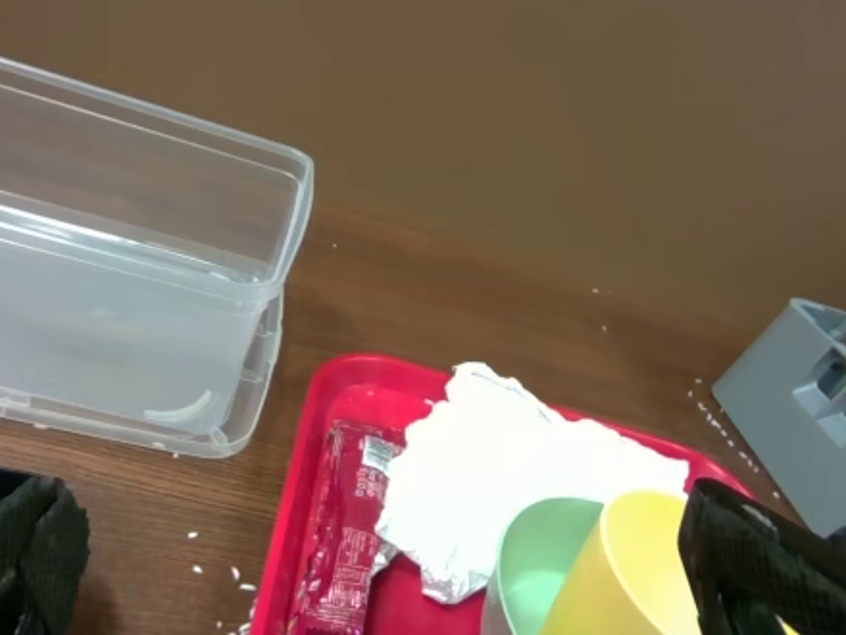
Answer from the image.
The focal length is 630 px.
**Question:** lateral/vertical alignment correction for the yellow cup
a. 8 centimeters to the right, then 11 centimeters up
b. 8 centimeters to the left, then 11 centimeters up
c. 8 centimeters to the right, then 11 centimeters down
d. 8 centimeters to the left, then 11 centimeters down
**Answer:** c. 8 centimeters to the right, then 11 centimeters down

**Question:** how far is the red wrapper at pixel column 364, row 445 in front of gripper along the direction its pointing
a. 11 centimeters
b. 19 centimeters
c. 7 centimeters
**Answer:** b. 19 centimeters

**Question:** distance camera the yellow cup
a. 21 centimeters
b. 36 centimeters
**Answer:** a. 21 centimeters

